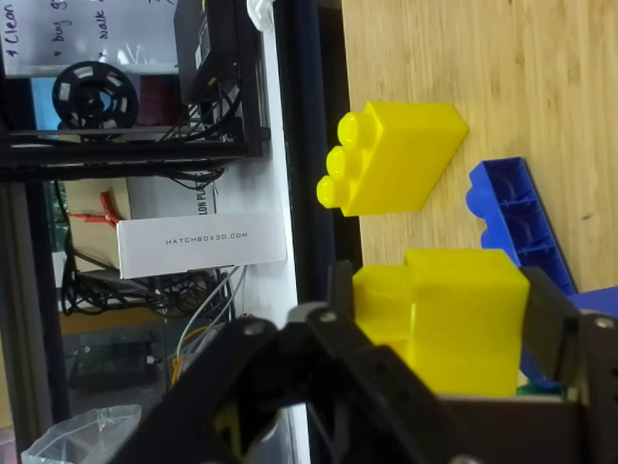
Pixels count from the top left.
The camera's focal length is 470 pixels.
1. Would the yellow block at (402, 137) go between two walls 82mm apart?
no
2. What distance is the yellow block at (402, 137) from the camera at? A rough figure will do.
35cm from the camera.
